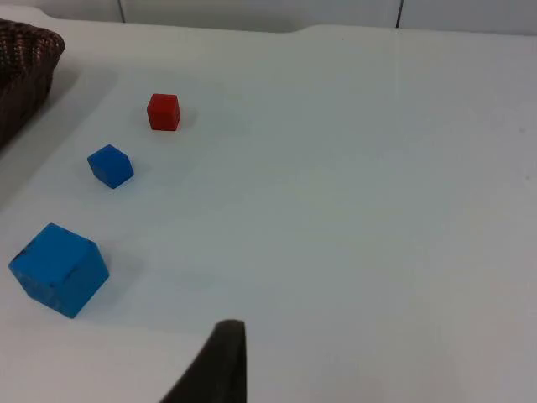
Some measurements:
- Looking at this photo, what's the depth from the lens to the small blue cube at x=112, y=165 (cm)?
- The depth is 51.8 centimeters.
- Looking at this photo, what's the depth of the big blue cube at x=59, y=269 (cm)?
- The depth is 40.8 centimeters.
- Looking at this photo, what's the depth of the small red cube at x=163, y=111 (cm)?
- The depth is 57.1 centimeters.
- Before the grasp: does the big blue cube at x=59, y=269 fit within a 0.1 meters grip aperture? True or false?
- True
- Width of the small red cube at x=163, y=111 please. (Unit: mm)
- It measures about 37 millimeters.
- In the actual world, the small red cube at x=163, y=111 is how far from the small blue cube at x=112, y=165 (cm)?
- About 9.4 centimeters apart.
